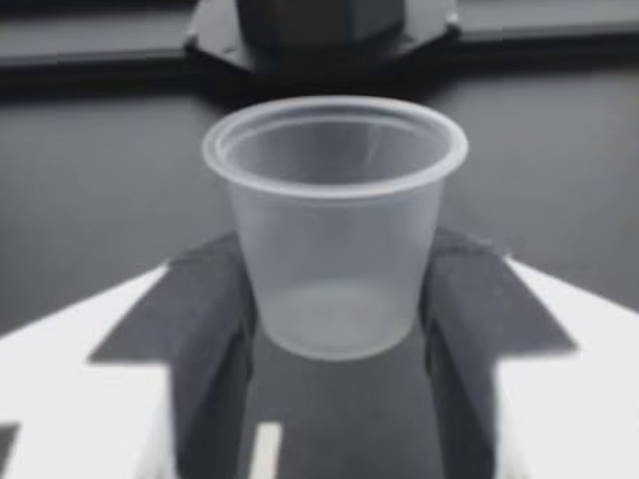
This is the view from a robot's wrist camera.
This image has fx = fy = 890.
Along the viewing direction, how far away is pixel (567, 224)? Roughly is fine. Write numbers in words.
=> eighteen inches
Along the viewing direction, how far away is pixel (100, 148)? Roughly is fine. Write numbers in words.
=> twenty-two inches
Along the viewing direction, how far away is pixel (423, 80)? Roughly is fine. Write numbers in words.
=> twenty-four inches
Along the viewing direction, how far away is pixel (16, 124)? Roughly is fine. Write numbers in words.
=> twenty-four inches
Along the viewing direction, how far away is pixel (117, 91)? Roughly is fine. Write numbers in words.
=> twenty-five inches
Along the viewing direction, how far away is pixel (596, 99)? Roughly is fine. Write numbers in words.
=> twenty-two inches
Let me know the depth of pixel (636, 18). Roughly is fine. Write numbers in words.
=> twenty-five inches
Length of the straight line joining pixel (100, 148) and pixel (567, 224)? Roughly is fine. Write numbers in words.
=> eleven inches
